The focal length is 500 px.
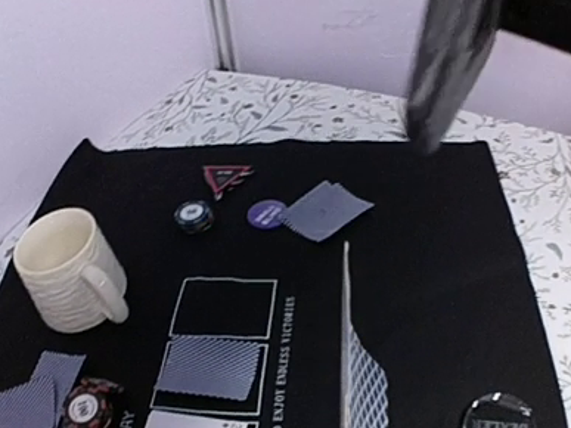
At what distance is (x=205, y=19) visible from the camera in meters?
0.876

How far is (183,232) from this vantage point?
56.3 centimetres

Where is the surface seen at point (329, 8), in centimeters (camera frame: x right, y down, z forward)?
(6.7, -34.2, 78.6)

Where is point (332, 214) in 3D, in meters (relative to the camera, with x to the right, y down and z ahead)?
(0.052, 0.001, 0.557)

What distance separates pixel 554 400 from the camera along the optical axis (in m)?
0.354

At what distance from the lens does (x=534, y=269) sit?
468 mm

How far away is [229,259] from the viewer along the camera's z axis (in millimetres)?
523

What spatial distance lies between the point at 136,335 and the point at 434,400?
0.279 m

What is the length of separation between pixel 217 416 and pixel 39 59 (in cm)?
50.2

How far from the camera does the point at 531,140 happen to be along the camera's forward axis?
25.34 inches

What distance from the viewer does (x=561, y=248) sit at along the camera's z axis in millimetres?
485

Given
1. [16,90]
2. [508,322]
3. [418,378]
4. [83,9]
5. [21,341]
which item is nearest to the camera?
[418,378]

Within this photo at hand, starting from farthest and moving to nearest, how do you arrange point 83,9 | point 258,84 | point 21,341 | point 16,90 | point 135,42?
point 258,84
point 135,42
point 83,9
point 16,90
point 21,341

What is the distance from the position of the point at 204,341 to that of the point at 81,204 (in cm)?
29.8

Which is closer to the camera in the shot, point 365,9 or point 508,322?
point 508,322

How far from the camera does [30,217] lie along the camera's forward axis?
0.625 metres

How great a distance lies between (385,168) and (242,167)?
0.182 metres

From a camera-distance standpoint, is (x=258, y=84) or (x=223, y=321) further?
(x=258, y=84)

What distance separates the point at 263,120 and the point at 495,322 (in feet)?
1.484

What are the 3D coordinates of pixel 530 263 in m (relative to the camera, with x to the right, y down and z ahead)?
(0.252, 0.048, 0.475)

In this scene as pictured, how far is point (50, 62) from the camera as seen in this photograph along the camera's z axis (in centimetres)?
61.3

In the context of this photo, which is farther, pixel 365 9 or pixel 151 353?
pixel 365 9
